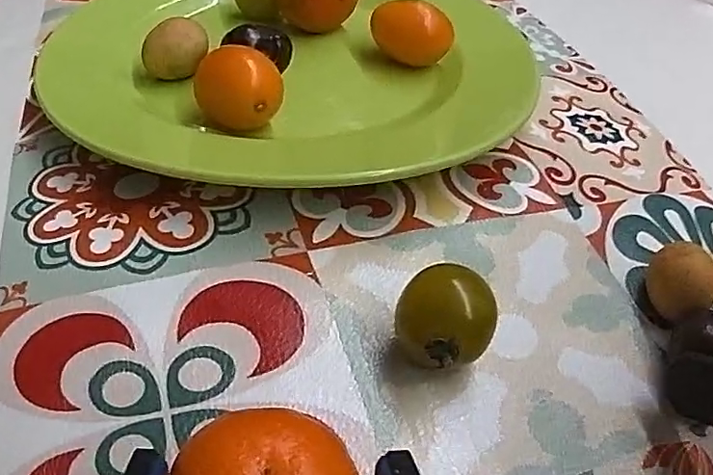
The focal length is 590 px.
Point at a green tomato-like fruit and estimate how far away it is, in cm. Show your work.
Position in the image: (444, 313)
Opposite edges: (445, 262), (445, 368)
Size in the image = 368 - 262 = 106 px
Actual size ≈ 2.7 cm
Distance = focal length × actual size / size in the image = 590 × 2.7 / 106 = 15.0 cm
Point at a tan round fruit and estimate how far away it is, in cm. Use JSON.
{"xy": [680, 279], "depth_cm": 15.0}
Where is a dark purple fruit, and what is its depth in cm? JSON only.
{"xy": [712, 332], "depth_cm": 13.6}
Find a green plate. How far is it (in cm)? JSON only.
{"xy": [336, 133], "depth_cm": 21.0}
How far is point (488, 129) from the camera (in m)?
0.189
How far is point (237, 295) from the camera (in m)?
0.172
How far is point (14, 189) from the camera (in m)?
0.205
